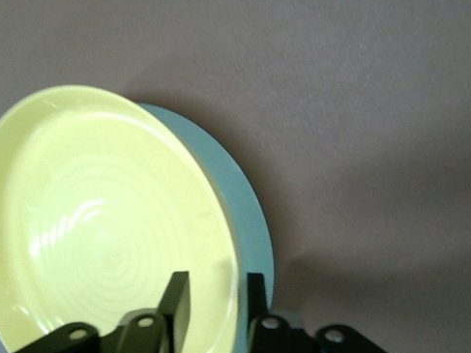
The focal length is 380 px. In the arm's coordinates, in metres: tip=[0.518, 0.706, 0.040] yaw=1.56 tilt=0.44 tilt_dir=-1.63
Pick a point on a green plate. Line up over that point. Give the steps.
Green plate: pixel (247, 217)
Going straight down, the gripper lands at: (238, 279)
Error right in the image ≈ -0.003 m
Error up in the image ≈ 0.027 m
Image right, in the arm's axes = (cos(yaw), sin(yaw)) = (cos(1.56), sin(1.56)) = (0.011, 1.000)
Image up, in the arm's axes = (-sin(yaw), cos(yaw)) = (-1.000, 0.011)
Move = error right * image right + error up * image up = -0.003 * (0.011, 1.000) + 0.027 * (-1.000, 0.011) = (-0.027, -0.003) m
New position = tip + move = (0.518, 0.706) + (-0.027, -0.003) = (0.491, 0.703) m
Length of the move = sqrt((-0.027)^2 + (-0.003)^2) = 0.027 m
Lined up already (within 0.02 m)? 0.027 >= 0.02, so no
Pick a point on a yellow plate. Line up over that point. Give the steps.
Yellow plate: pixel (98, 226)
Going straight down, the gripper lands at: (238, 279)
Error right in the image ≈ -0.105 m
Error up in the image ≈ 0.012 m
Image right, in the arm's axes = (cos(yaw), sin(yaw)) = (cos(1.56), sin(1.56)) = (0.011, 1.000)
Image up, in the arm's axes = (-sin(yaw), cos(yaw)) = (-1.000, 0.011)
Move = error right * image right + error up * image up = -0.105 * (0.011, 1.000) + 0.012 * (-1.000, 0.011) = (-0.013, -0.105) m
New position = tip + move = (0.518, 0.706) + (-0.013, -0.105) = (0.505, 0.601) m
Length of the move = sqrt((-0.013)^2 + (-0.105)^2) = 0.106 m
Lined up already (within 0.02 m)? 0.106 >= 0.02, so no
